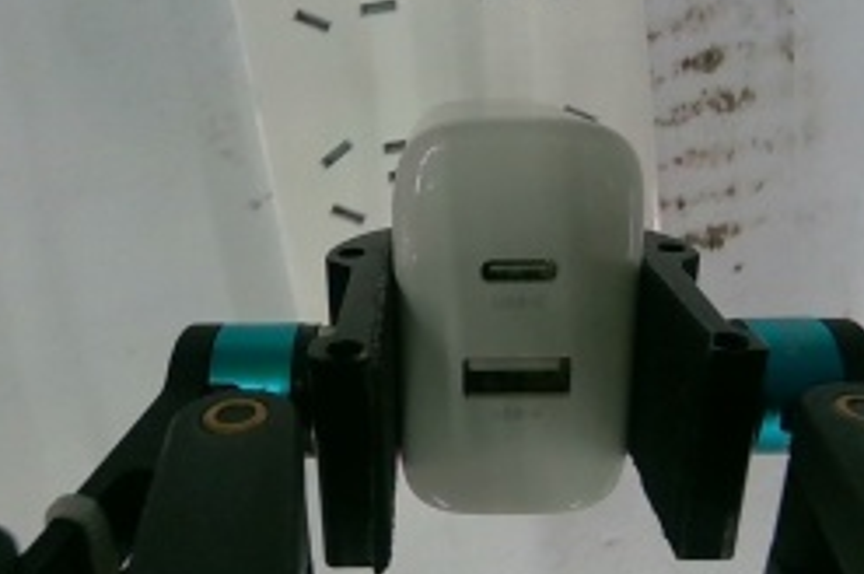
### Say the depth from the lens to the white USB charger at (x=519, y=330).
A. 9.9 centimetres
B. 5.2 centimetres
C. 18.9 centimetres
A.

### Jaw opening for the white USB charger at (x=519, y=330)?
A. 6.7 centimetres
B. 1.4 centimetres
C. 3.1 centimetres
C.

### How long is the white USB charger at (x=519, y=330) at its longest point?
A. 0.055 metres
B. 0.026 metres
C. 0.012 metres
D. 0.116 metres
A.

